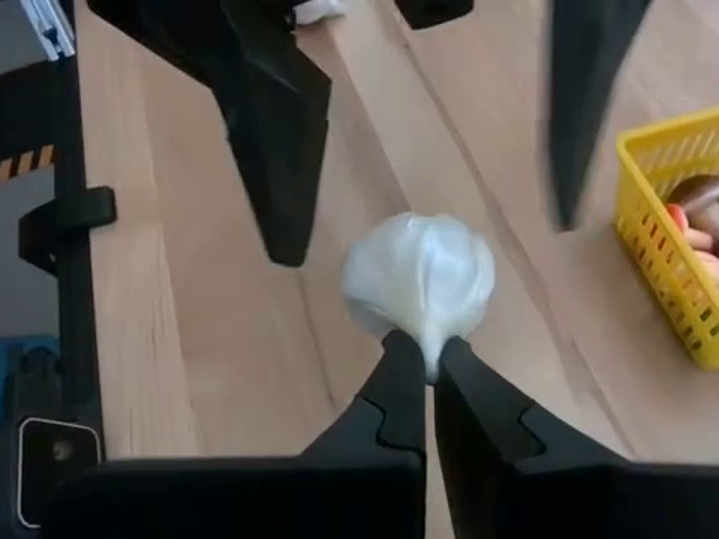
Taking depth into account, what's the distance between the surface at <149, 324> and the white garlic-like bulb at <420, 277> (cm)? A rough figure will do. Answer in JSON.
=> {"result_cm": 21}
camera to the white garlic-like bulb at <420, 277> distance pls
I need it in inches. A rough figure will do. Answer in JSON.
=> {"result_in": 4}
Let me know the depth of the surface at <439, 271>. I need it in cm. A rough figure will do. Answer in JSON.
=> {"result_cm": 11}
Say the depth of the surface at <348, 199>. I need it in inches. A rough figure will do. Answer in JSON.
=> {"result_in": 11}
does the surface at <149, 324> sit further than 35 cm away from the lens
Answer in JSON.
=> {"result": false}
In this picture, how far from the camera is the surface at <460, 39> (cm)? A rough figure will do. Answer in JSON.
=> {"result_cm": 33}
